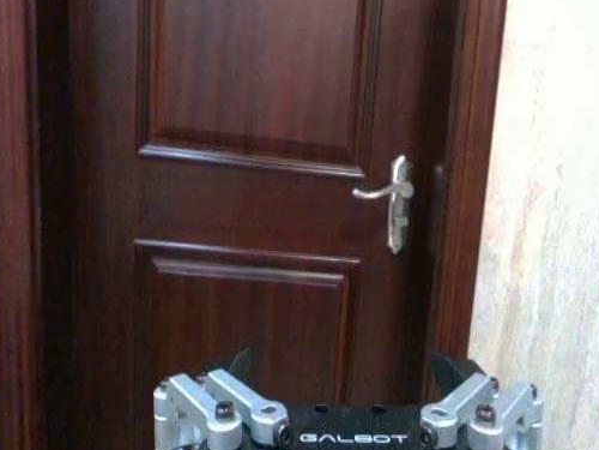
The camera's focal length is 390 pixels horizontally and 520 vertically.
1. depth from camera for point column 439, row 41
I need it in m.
0.731
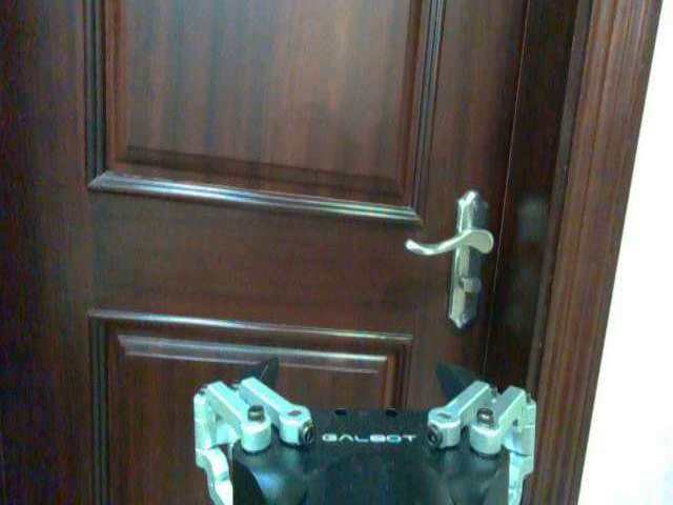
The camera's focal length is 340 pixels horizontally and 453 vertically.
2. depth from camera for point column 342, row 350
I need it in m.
0.497
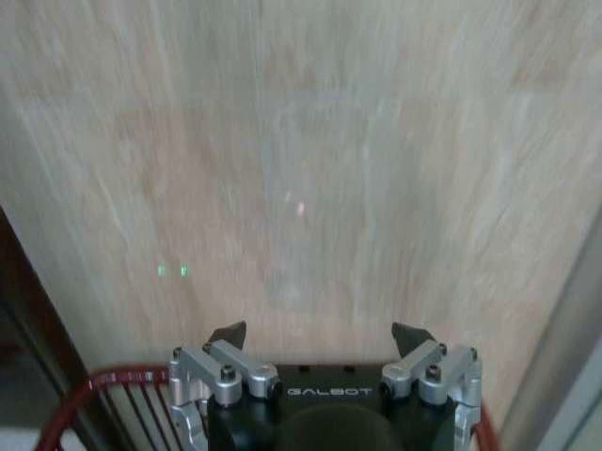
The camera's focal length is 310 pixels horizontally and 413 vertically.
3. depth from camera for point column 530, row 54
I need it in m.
0.215
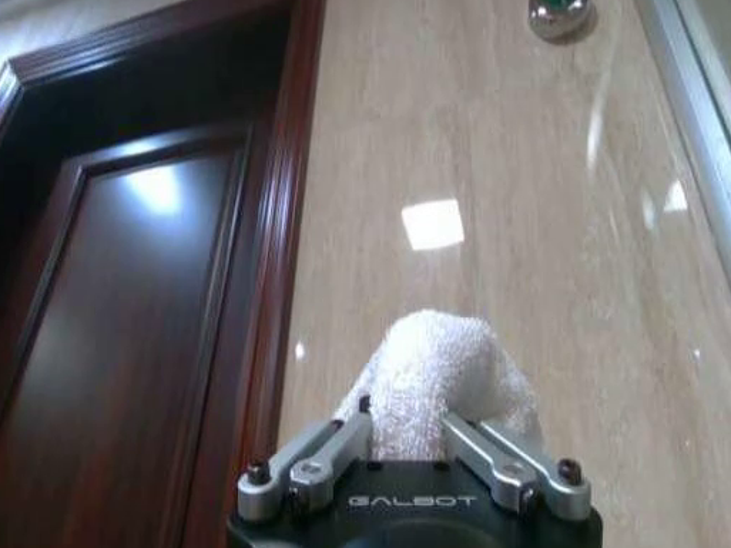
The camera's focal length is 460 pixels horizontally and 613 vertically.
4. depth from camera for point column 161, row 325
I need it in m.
0.795
